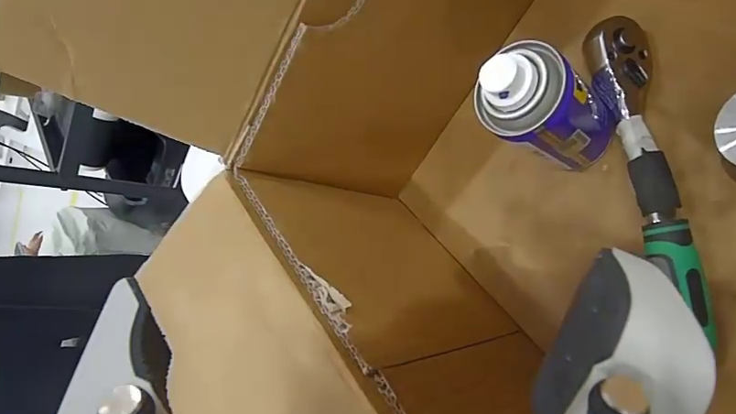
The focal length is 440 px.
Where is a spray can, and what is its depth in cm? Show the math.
Position in the image: (529, 94)
Endpoints: (527, 143), (566, 60)
Size in the image = sqrt((566 - 527)^2 + (143 - 60)^2) = 92 px
Physical size: about 4.0 cm
Depth = focal length * physical size / size in the image = 440 * 4.0 / 92 = 19.1 cm
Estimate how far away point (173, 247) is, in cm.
26.1
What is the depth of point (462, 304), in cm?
28.3
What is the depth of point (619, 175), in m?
0.261
